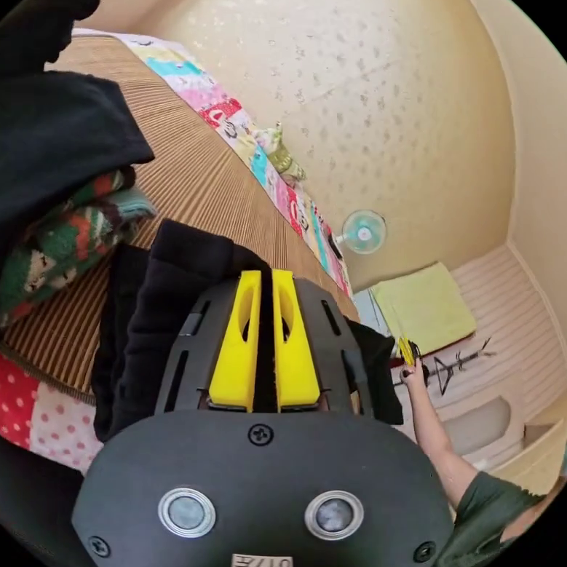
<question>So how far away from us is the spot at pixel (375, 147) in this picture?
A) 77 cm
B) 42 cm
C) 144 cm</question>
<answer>C)</answer>
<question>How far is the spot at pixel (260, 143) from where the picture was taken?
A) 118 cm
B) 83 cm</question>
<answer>A)</answer>
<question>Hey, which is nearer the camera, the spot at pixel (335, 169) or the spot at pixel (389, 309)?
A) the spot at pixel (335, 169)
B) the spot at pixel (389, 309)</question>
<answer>A)</answer>
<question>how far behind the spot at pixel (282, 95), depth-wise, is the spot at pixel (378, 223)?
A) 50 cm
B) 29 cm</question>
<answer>A)</answer>
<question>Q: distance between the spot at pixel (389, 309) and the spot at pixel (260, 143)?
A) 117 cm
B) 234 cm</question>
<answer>B)</answer>
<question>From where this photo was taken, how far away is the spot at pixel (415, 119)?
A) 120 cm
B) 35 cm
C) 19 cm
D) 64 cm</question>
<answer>A)</answer>
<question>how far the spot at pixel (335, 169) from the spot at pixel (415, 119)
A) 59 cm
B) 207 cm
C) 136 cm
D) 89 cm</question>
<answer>D)</answer>
